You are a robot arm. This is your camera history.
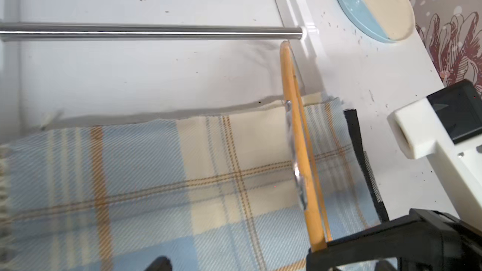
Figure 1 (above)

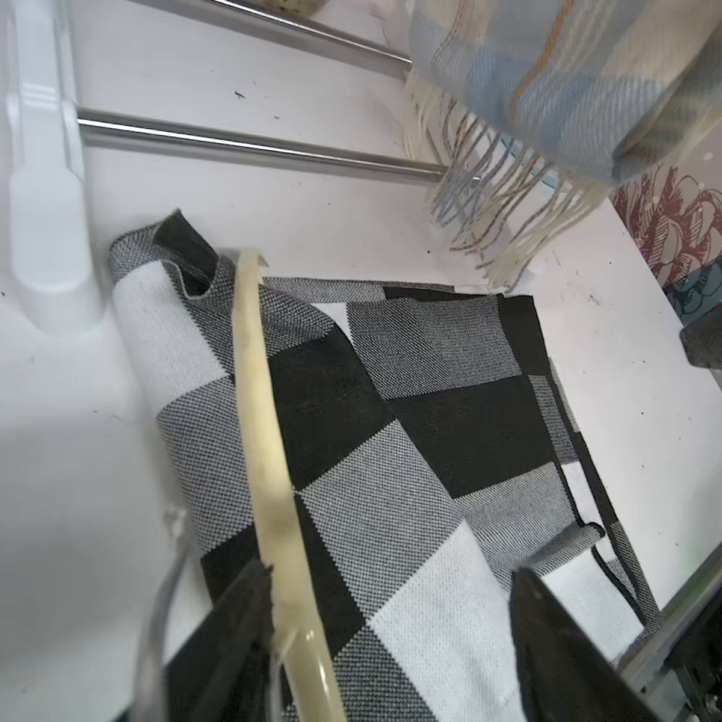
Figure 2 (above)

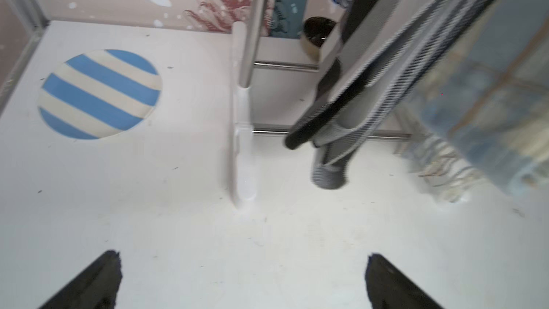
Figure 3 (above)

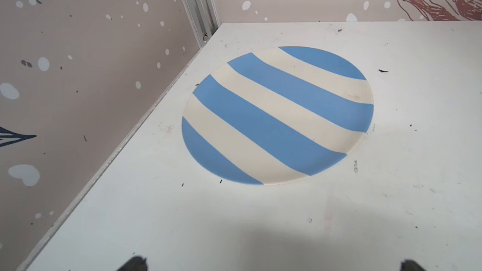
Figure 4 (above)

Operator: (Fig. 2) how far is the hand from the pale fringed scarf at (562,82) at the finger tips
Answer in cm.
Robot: Around 26.3 cm
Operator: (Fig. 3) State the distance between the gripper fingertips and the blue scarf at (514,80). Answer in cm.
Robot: Around 35.2 cm
